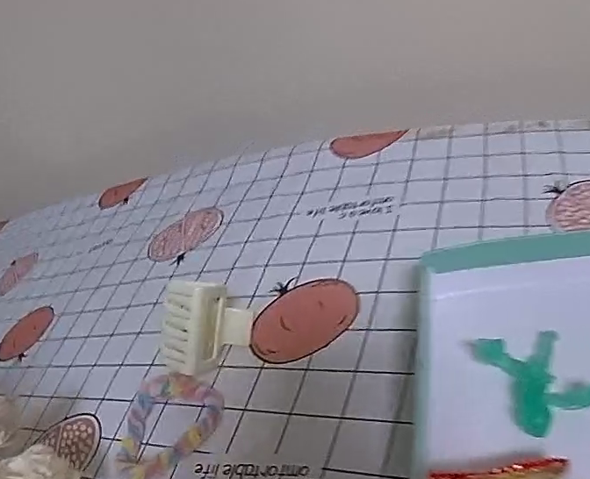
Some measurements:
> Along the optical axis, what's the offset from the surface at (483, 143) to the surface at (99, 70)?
18.0 cm
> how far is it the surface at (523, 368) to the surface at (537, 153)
20.8 cm
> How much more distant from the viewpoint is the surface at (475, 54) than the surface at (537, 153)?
5.8 cm
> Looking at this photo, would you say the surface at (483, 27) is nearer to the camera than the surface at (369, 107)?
Yes
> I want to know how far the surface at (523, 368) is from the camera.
22.9 cm
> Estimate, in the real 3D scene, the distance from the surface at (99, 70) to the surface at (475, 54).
40.6 cm
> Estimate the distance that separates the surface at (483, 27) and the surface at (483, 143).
10.7 cm
